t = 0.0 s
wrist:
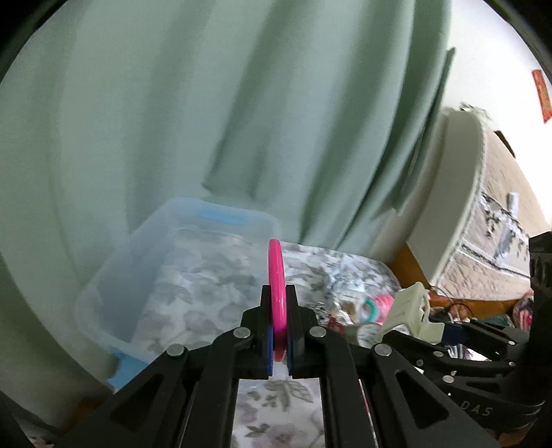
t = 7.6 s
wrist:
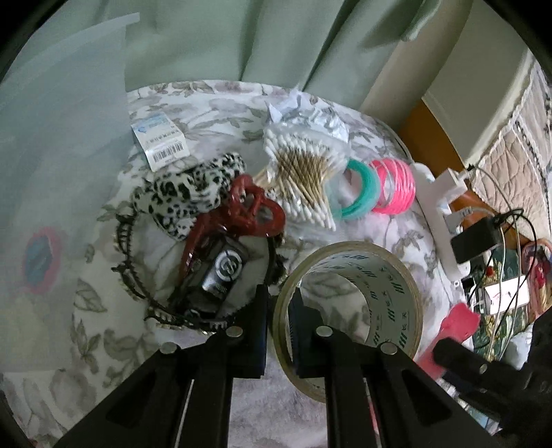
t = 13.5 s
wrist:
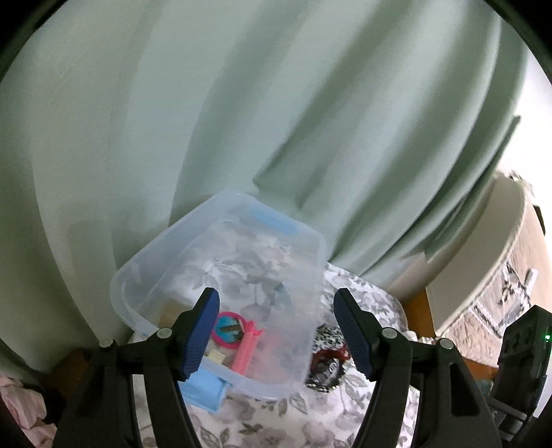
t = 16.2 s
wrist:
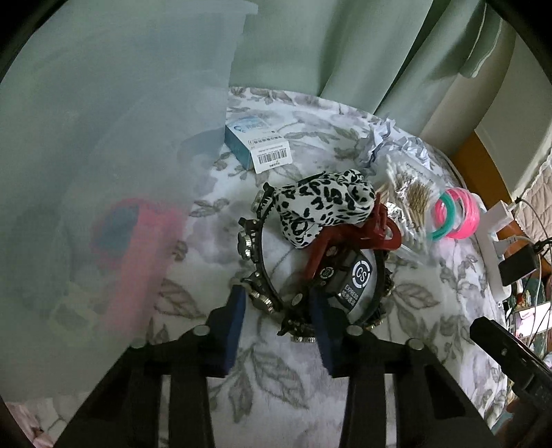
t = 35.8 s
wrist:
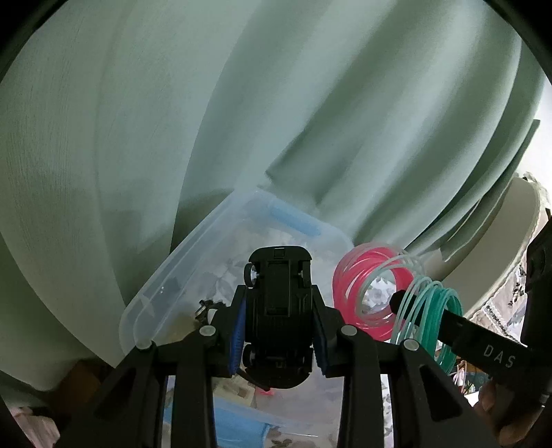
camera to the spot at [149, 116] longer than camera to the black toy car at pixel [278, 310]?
yep

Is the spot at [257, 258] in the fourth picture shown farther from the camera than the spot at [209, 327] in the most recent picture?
yep

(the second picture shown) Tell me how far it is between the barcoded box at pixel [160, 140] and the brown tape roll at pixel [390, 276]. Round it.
0.23 m

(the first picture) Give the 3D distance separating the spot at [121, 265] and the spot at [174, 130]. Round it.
0.29 m

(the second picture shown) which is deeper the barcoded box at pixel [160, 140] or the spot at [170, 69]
the spot at [170, 69]

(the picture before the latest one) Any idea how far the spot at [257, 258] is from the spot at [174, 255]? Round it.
0.08 m

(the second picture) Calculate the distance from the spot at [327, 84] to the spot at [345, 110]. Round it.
0.07 m

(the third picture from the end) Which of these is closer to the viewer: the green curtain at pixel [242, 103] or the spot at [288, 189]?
the green curtain at pixel [242, 103]

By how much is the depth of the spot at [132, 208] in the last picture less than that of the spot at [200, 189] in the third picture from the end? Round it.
0.24 m

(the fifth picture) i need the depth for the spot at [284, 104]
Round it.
0.32 m

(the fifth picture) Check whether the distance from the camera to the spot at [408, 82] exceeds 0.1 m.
yep

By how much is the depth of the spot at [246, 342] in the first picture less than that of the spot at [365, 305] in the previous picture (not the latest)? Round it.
0.08 m

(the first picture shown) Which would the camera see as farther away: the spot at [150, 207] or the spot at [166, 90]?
the spot at [150, 207]

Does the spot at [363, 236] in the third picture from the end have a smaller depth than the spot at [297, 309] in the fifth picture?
nope

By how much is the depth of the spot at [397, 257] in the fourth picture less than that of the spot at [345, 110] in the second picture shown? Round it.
0.17 m

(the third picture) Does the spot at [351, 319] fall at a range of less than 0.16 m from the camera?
yep

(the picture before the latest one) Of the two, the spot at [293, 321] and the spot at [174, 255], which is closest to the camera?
the spot at [293, 321]

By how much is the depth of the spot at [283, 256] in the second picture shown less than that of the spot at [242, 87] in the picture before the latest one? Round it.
0.13 m

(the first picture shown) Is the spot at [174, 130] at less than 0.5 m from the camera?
yep

